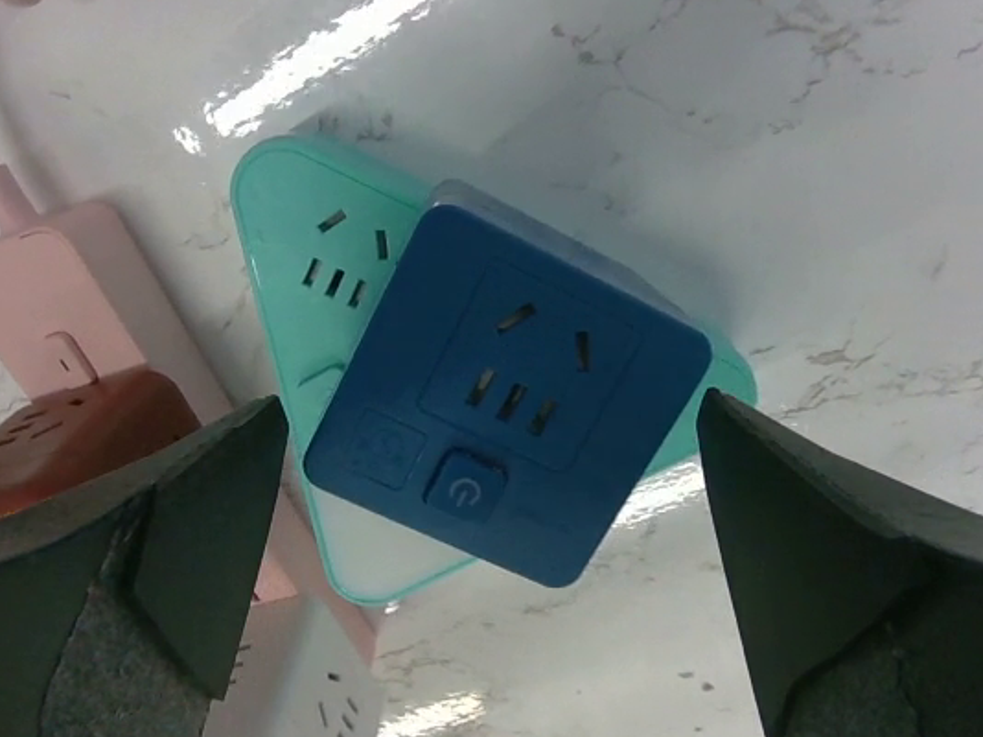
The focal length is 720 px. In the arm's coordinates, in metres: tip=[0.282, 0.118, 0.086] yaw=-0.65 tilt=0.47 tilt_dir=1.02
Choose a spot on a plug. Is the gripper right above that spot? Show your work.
Plug: pixel (304, 701)
Going straight down, the gripper lands at: (488, 415)
Offset right in the image ≈ -0.058 m
Offset up in the image ≈ -0.114 m
Image right, in the arm's axes = (cos(yaw), sin(yaw)) = (cos(-0.65), sin(-0.65)) = (0.796, -0.605)
Image up, in the arm's axes = (-sin(yaw), cos(yaw)) = (0.605, 0.796)
Move = offset right × image right + offset up × image up = -0.058 × (0.796, -0.605) + (-0.114) × (0.605, 0.796) = (-0.115, -0.056) m
Goal = tip + move = (0.282, 0.118) + (-0.115, -0.056) = (0.167, 0.062) m
Distance to move = √((-0.115)² + (-0.056)²) = 0.128 m
Lined up (within 0.02 m)? 0.128 ≥ 0.02, so no
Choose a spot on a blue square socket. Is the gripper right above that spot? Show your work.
Blue square socket: pixel (525, 376)
Going straight down, the gripper lands at: (488, 415)
Offset right in the image ≈ 0.007 m
Offset up in the image ≈ 0.017 m
Image right, in the arm's axes = (cos(yaw), sin(yaw)) = (cos(-0.65), sin(-0.65)) = (0.796, -0.605)
Image up, in the arm's axes = (-sin(yaw), cos(yaw)) = (0.605, 0.796)
Move = offset right × image right + offset up × image up = 0.007 × (0.796, -0.605) + 0.017 × (0.605, 0.796) = (0.016, 0.009) m
Goal = tip + move = (0.282, 0.118) + (0.016, 0.009) = (0.298, 0.127) m
Distance to move = √(0.016² + 0.009²) = 0.018 m
Lined up (within 0.02 m)? 0.018 < 0.02, so yes
